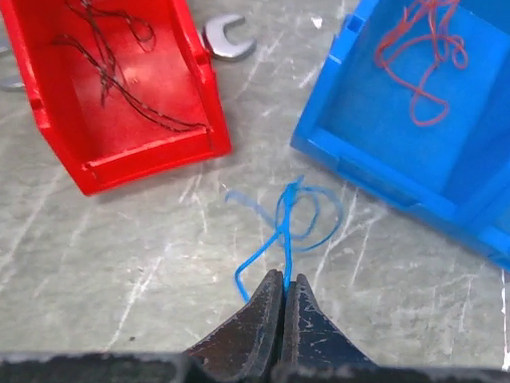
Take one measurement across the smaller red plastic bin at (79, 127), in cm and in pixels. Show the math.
Real size ≈ 11.9 cm
Edge pixels: (27, 94), (201, 43)
Apparent size = sqrt((201 - 27)^2 + (94 - 43)^2) = 181 px
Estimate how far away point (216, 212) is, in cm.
36.9
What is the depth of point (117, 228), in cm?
35.7
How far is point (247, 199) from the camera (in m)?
0.374
